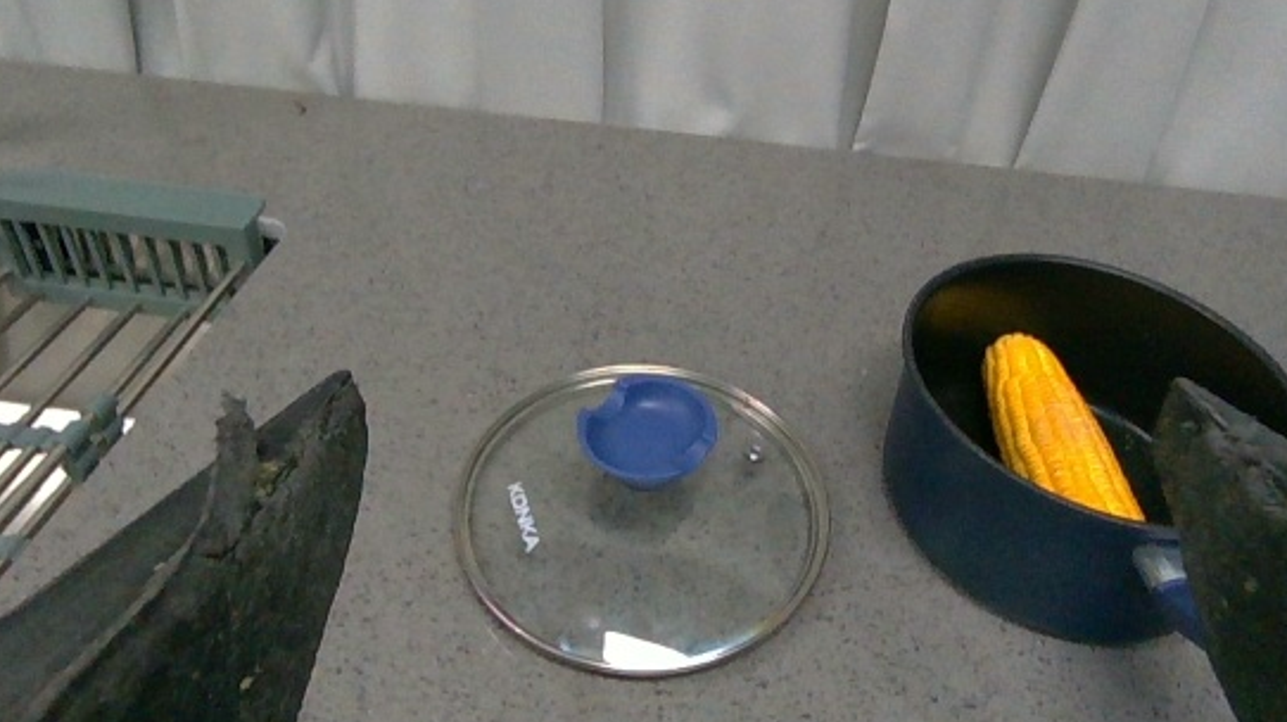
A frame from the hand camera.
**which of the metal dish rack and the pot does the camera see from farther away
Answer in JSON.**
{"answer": "metal dish rack"}

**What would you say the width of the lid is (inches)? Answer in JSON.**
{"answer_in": 6.6}

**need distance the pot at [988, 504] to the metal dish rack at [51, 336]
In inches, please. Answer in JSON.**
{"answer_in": 22.5}

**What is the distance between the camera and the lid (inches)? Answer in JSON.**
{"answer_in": 17.0}

